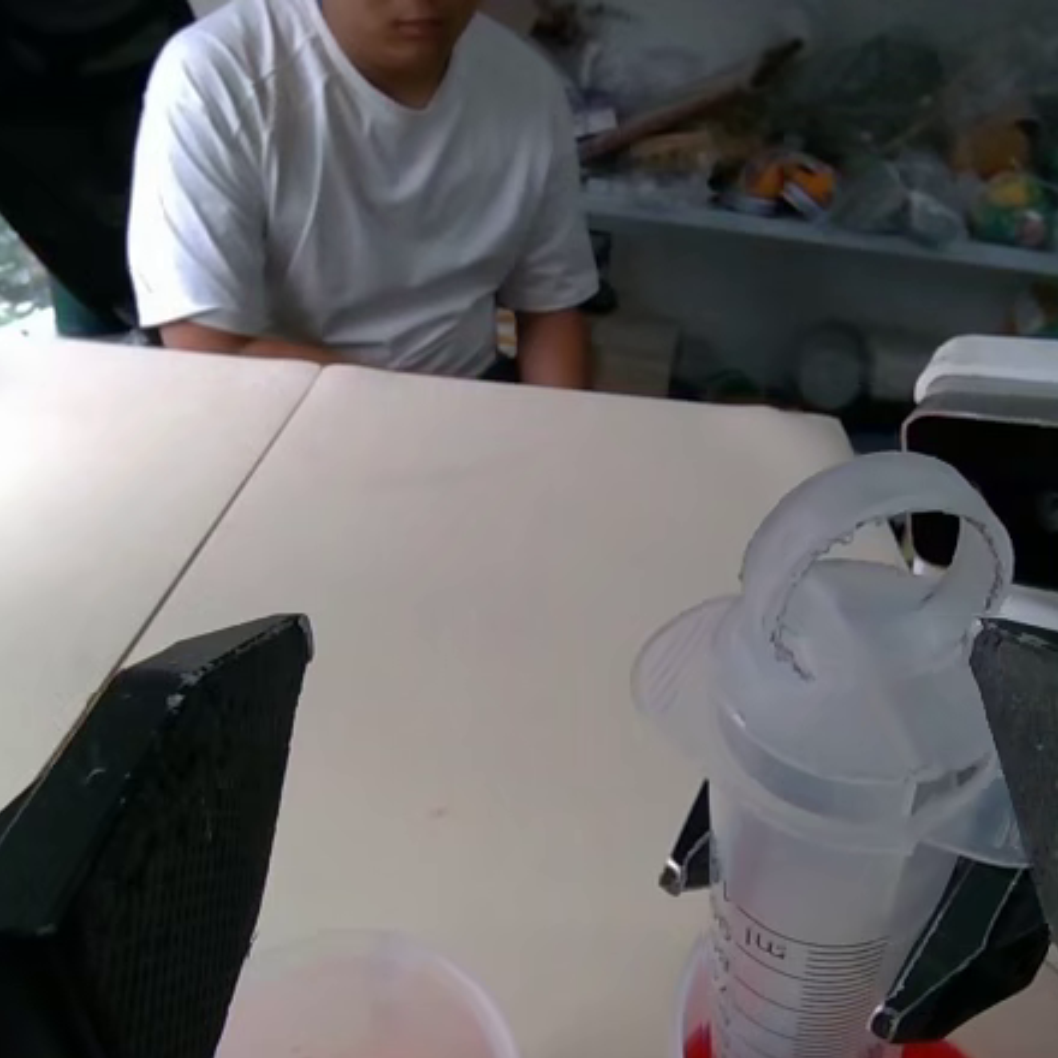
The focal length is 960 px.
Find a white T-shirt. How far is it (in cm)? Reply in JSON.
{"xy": [369, 181], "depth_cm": 92.6}
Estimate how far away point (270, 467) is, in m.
0.564
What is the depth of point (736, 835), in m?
0.143
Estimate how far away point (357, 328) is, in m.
1.008
